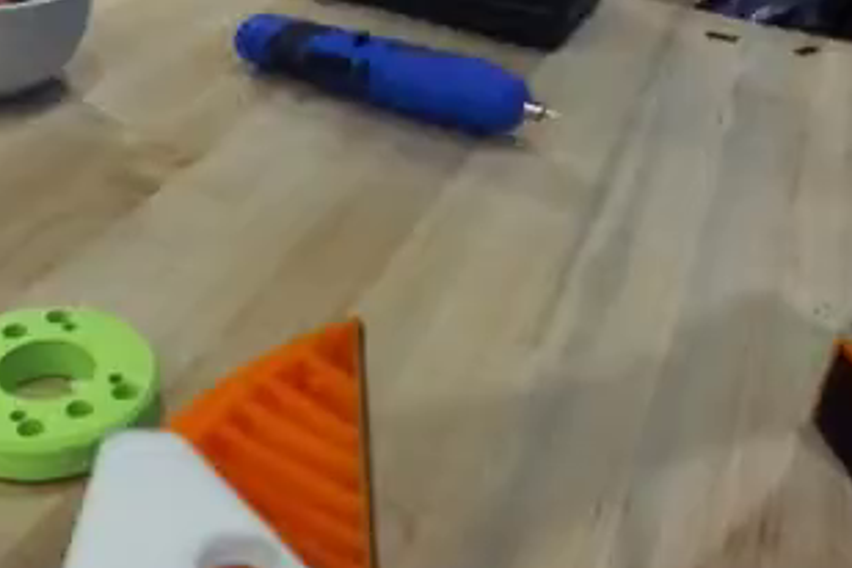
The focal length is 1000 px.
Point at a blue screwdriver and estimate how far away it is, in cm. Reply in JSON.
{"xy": [453, 89], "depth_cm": 63.2}
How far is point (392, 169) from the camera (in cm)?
60.4
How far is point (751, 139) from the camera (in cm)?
69.3
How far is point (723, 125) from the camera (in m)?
0.706
